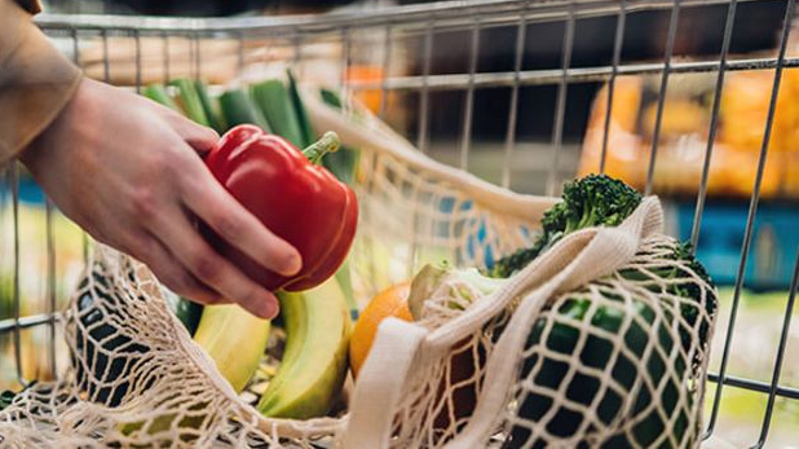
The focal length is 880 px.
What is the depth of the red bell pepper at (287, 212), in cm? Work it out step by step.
Opposite edges: (273, 134), (273, 291)
Physical span ≈ 13.9 cm
Span in pixels = 291 - 134 = 157 px
Distance = focal length · physical span / span in pixels = 880 · 13.9 / 157 = 77.9 cm
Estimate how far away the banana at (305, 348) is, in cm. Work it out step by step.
Opposite edges: (332, 278), (300, 419)
Physical span ≈ 16.1 cm
Span in pixels = √((332 - 300)² + (419 - 278)²) = 145 px
Distance = focal length · physical span / span in pixels = 880 · 16.1 / 145 = 97.7 cm
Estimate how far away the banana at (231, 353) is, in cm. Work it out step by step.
Opposite edges: (268, 320), (236, 392)
Physical span ≈ 8.6 cm
Span in pixels = √((268 - 236)² + (392 - 320)²) = 79 px
Distance = focal length · physical span / span in pixels = 880 · 8.6 / 79 = 95.8 cm
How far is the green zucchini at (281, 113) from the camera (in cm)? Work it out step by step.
Opposite edges: (277, 79), (299, 148)
Physical span ≈ 10.6 cm
Span in pixels = √((299 - 277)² + (148 - 79)²) = 72 px
Distance = focal length · physical span / span in pixels = 880 · 10.6 / 72 = 129.6 cm
